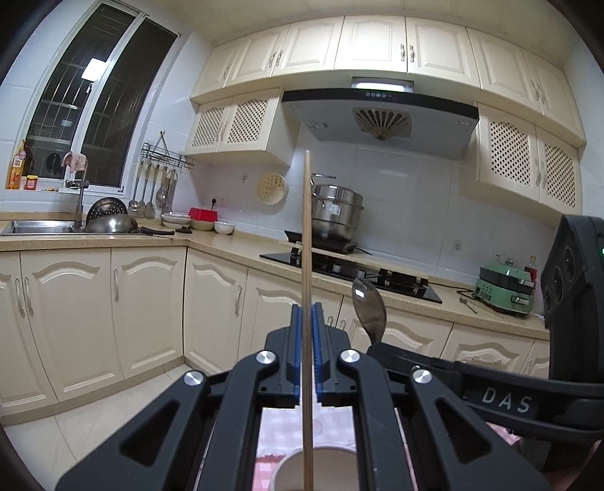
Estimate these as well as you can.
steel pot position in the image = (335, 215)
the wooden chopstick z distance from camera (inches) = 6
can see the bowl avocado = false
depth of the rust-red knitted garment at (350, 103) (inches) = no rust-red knitted garment in view
